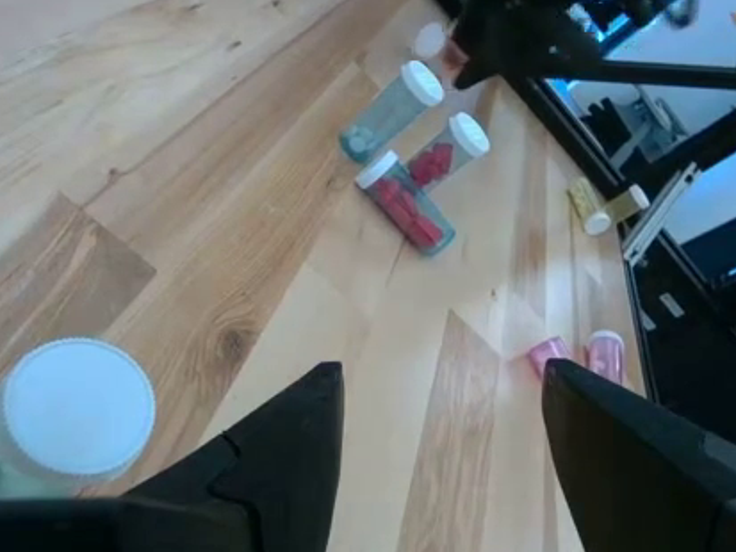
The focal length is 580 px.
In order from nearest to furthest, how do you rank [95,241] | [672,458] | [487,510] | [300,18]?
[672,458] → [95,241] → [487,510] → [300,18]

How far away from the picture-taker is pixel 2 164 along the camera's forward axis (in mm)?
187

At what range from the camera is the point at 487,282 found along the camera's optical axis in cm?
38.2

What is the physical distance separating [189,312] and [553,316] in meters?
0.303

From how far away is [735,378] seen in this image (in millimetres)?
830

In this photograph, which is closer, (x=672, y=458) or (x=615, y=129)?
(x=672, y=458)

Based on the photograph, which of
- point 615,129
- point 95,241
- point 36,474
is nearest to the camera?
point 36,474

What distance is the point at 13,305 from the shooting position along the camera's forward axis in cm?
16.8

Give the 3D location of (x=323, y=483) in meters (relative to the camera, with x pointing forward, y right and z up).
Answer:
(0.086, -0.007, -0.031)

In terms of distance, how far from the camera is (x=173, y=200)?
0.753 ft

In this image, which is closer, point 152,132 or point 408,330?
point 152,132

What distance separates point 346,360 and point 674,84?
0.585 metres

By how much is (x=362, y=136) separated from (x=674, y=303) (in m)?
0.640

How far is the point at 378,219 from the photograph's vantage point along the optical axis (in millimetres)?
328

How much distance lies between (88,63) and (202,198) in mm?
69

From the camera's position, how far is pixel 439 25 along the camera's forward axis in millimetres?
596

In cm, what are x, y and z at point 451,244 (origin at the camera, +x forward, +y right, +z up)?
(37.4, 5.5, 2.0)

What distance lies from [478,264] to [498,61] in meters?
0.176

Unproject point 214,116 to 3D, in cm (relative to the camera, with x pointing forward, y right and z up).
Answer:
(27.3, -7.1, 7.4)

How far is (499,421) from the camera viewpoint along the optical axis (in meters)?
0.309

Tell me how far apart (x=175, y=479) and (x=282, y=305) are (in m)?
0.179

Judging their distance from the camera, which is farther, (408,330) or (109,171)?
(408,330)

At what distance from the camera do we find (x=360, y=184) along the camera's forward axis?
32.6 cm
